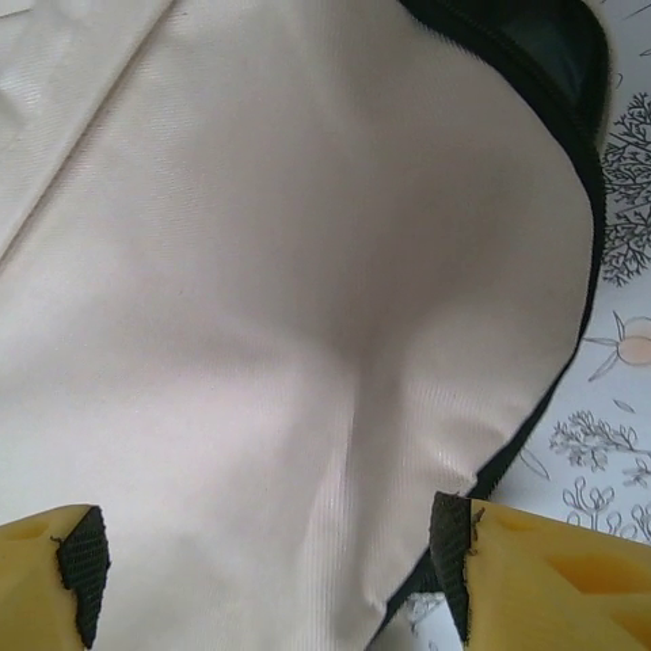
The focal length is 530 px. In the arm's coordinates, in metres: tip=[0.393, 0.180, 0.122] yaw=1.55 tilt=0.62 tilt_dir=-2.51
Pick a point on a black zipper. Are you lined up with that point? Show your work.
Black zipper: at (573, 122)
Spot straight below the gripper: (356, 457)
Error right in the image ≈ 0.059 m
Error up in the image ≈ 0.089 m
Image right, in the arm's axes = (cos(yaw), sin(yaw)) = (cos(1.55), sin(1.55)) = (0.021, 1.000)
Image up, in the arm's axes = (-sin(yaw), cos(yaw)) = (-1.000, 0.021)
Move = error right * image right + error up * image up = 0.059 * (0.021, 1.000) + 0.089 * (-1.000, 0.021) = (-0.088, 0.061) m
Goal = tip + move = (0.393, 0.180) + (-0.088, 0.061) = (0.305, 0.241) m
Length of the move = sqrt((-0.088)^2 + 0.061^2) = 0.107 m
Lined up (within 0.02 m)? 0.107 >= 0.02, so no
